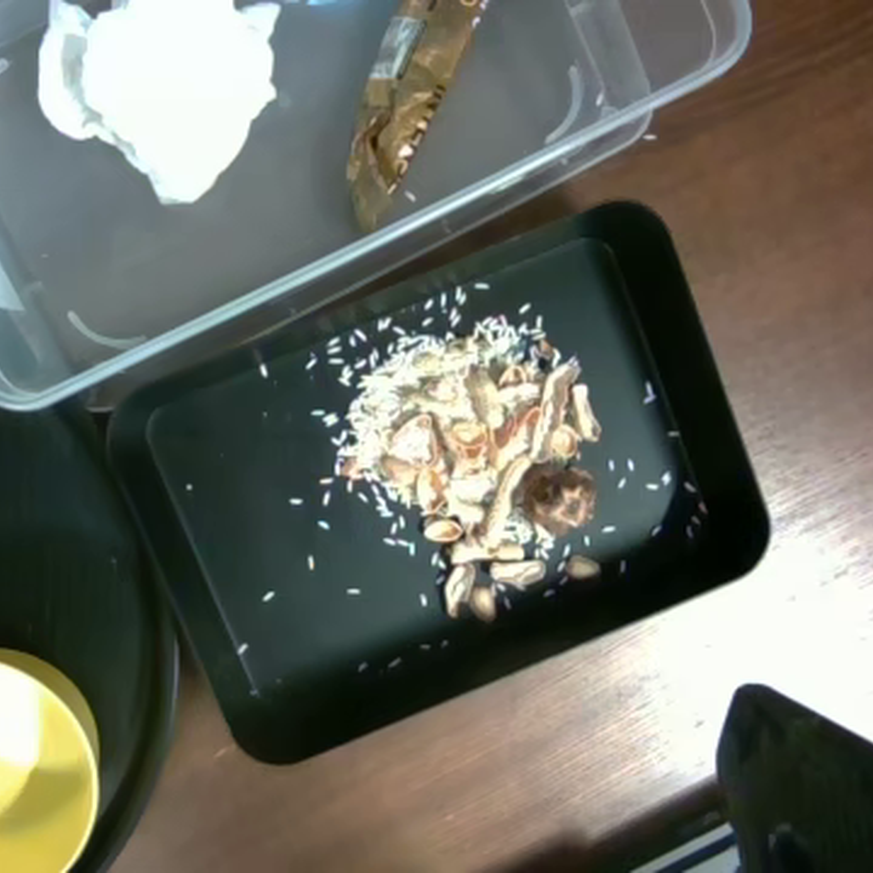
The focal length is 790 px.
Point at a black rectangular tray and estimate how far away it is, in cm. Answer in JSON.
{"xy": [326, 638], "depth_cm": 39.8}
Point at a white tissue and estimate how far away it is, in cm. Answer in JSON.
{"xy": [158, 69], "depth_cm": 31.2}
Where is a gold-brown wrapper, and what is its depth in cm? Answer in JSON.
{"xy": [428, 37], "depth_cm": 35.3}
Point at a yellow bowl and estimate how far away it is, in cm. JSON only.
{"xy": [40, 743], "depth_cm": 38.8}
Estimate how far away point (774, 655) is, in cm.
41.2
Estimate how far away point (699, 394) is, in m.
0.38
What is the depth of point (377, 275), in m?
0.39
